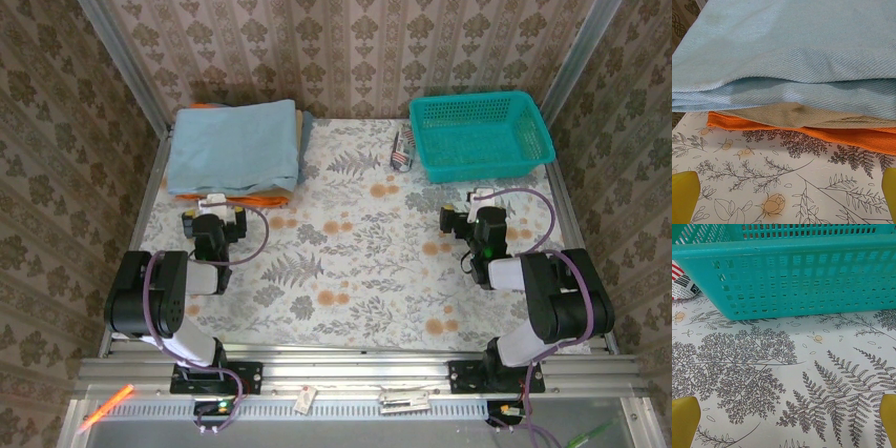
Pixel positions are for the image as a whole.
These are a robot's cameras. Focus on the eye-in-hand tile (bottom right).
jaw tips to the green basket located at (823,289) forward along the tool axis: 11cm
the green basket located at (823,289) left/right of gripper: right
